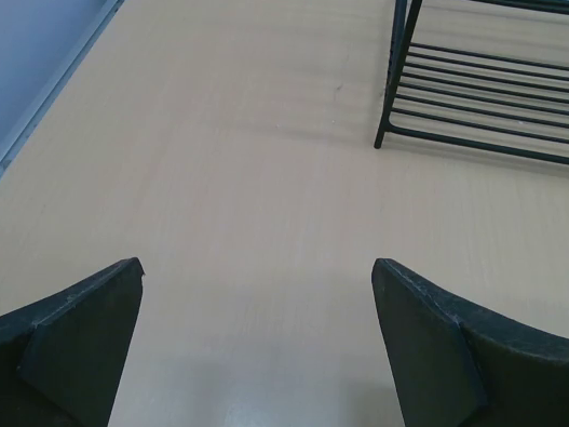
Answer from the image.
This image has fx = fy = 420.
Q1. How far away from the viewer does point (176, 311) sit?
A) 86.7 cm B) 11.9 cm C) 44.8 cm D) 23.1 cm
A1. D

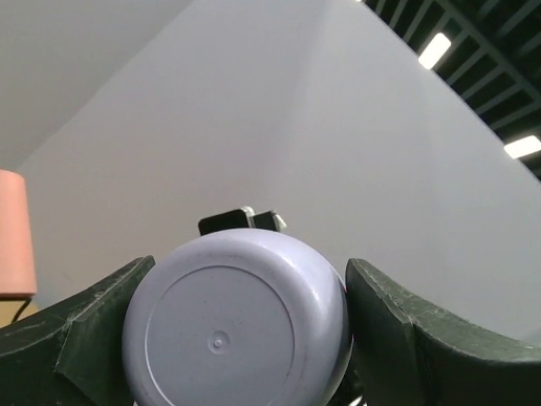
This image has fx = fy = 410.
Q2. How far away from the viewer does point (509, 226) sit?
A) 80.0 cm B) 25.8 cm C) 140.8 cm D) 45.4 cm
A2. A

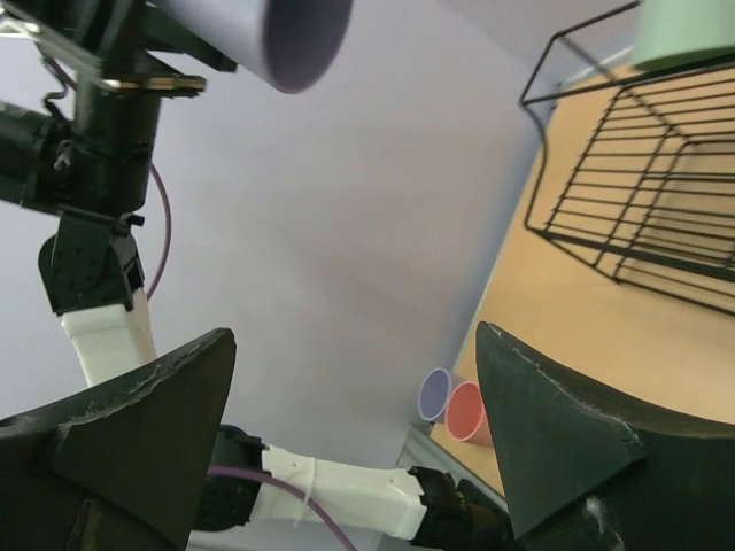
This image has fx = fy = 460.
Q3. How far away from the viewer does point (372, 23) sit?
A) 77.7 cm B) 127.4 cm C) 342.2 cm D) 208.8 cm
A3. A

